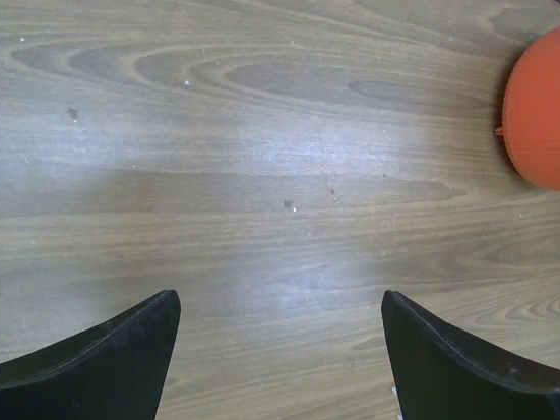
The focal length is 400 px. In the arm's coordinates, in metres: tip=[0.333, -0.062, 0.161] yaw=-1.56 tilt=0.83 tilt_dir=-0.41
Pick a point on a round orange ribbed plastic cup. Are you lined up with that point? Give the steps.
Round orange ribbed plastic cup: at (559, 129)
Where the gripper would land if lowered vertically: (203, 250)
Error right in the image ~ 0.255 m
Error up in the image ~ 0.087 m
Image right, in the arm's axes = (cos(yaw), sin(yaw)) = (cos(-1.56), sin(-1.56)) = (0.011, -1.000)
Image up, in the arm's axes = (-sin(yaw), cos(yaw)) = (1.000, 0.011)
Move = error right * image right + error up * image up = 0.255 * (0.011, -1.000) + 0.087 * (1.000, 0.011) = (0.090, -0.254) m
New position = tip + move = (0.333, -0.062) + (0.090, -0.254) = (0.423, -0.316) m
Distance to move = sqrt(0.090**2 + (-0.254)**2) = 0.269 m
Lined up (within 0.02 m)? 0.269 >= 0.02, so no
